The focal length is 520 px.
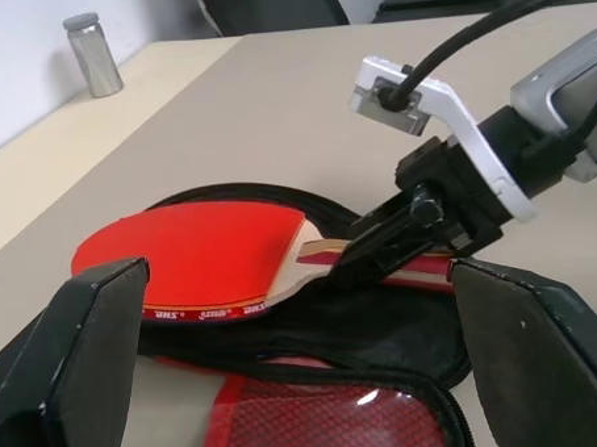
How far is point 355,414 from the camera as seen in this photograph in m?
0.266

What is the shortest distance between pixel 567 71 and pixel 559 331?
0.691 ft

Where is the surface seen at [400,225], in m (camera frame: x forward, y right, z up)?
(0.279, 0.054, -0.001)

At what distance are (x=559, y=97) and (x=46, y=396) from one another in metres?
0.253

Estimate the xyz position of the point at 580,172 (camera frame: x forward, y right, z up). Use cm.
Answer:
(26.4, 13.7, 2.5)

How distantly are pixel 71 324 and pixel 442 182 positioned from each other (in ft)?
0.737

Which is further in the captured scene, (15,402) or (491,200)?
(491,200)

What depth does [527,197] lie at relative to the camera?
0.265m

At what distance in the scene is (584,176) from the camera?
26.6cm

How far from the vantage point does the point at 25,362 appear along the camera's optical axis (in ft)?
0.205

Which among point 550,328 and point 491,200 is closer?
point 550,328

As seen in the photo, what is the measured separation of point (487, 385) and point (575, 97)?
19.7 centimetres

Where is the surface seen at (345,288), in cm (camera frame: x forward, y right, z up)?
(32.8, 2.9, -4.0)

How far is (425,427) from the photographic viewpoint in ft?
0.832

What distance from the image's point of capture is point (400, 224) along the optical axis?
0.915 ft

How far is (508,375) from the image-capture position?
8.5 centimetres

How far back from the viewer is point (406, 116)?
25.7 centimetres

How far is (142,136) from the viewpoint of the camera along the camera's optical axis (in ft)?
2.150

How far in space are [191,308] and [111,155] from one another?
0.390 metres

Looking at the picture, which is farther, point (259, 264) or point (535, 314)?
point (259, 264)

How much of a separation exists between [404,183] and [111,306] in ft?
0.716
